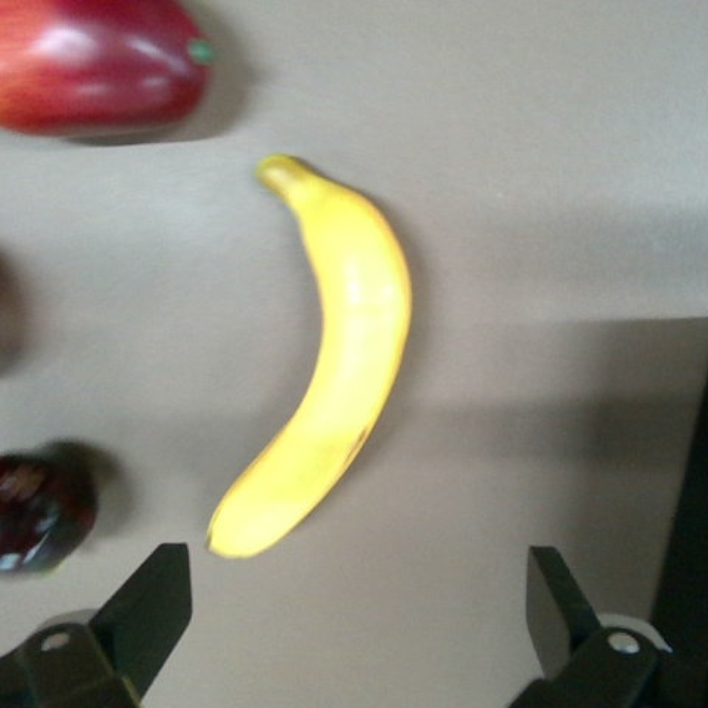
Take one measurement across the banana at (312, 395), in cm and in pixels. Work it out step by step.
Actual size ≈ 15.7 cm
Endpoints: (295, 525), (341, 185)
Size in pixels = √((341 − 295)² + (525 − 185)²) = 343 px
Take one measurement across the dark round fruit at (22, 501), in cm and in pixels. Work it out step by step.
Actual size ≈ 5.4 cm
Endpoints: (22, 455), (22, 573)
Size in pixels = 573 − 455 = 118 px
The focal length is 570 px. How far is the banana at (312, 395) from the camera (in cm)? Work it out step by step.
Distance from the camera = focal length × actual size / size in pixels = 570 × 15.7 / 343 = 26.1 cm
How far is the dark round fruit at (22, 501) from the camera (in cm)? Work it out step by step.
Distance from the camera = focal length × actual size / size in pixels = 570 × 5.4 / 118 = 26.1 cm
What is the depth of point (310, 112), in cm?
25.5
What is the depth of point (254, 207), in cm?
26.7
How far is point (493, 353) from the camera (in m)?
0.274
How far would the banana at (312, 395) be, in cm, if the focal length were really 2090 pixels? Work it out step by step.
Distance from the camera = focal length × actual size / size in pixels = 2090 × 15.7 / 343 = 95.7 cm
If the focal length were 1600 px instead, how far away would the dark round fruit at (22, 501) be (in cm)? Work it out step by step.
Distance from the camera = focal length × actual size / size in pixels = 1600 × 5.4 / 118 = 73.2 cm
